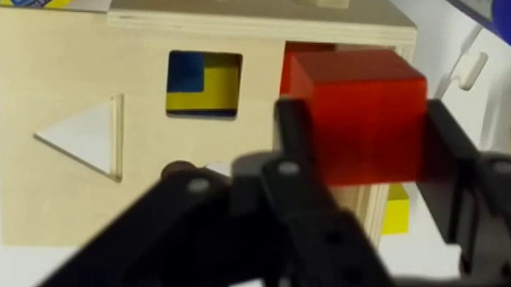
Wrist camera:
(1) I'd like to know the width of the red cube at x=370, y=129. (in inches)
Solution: 1.2 inches or so.
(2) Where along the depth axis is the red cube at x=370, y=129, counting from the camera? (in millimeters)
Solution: It's about 157 millimeters away.
